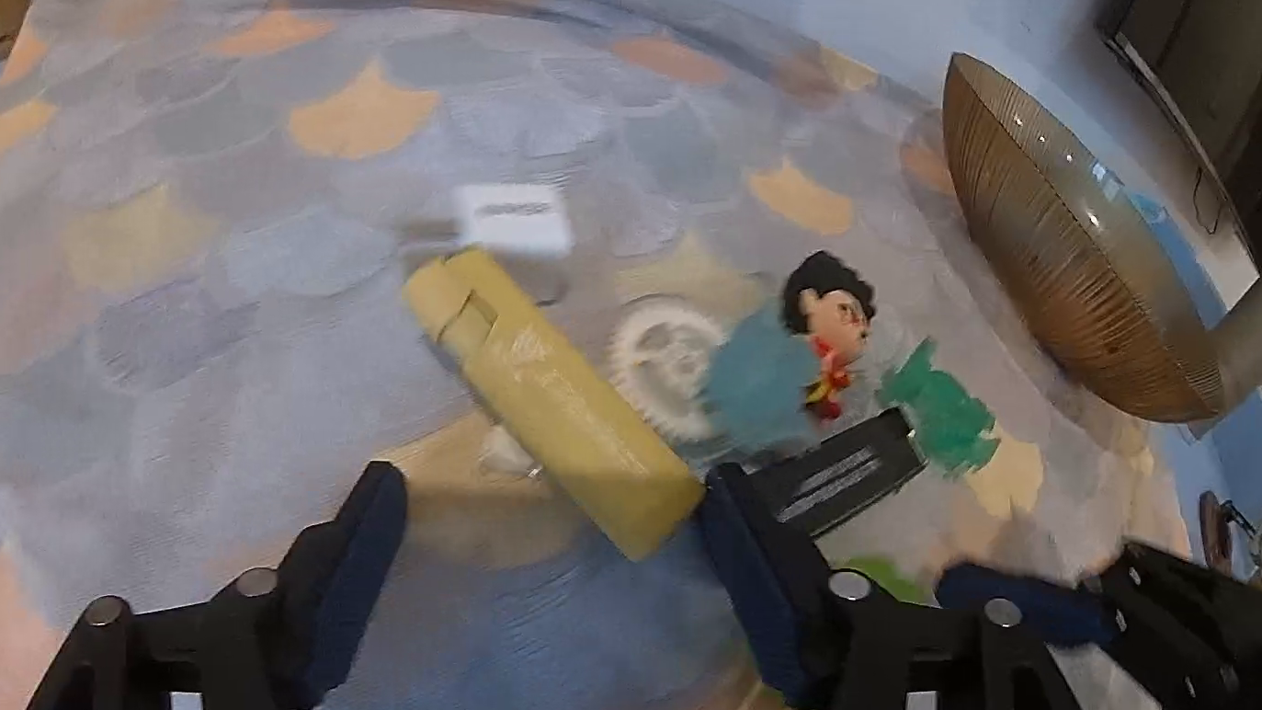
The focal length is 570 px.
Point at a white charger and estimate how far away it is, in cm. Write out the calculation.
Location: (516, 215)
Endpoints: (454, 223), (570, 221)
Size in the image = √((570 - 454)² + (223 - 221)²) = 116 px
Actual size ≈ 3.1 cm
Distance = focal length × actual size / size in the image = 570 × 3.1 / 116 = 15.2 cm
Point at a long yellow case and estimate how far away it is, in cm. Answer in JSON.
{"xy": [546, 409], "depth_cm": 11.7}
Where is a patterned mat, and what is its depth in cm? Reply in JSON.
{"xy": [187, 262], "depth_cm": 14.6}
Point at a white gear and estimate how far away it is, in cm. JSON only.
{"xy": [663, 370], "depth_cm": 14.4}
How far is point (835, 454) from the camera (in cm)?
13.9
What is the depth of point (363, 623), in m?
0.09
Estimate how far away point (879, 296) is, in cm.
20.2
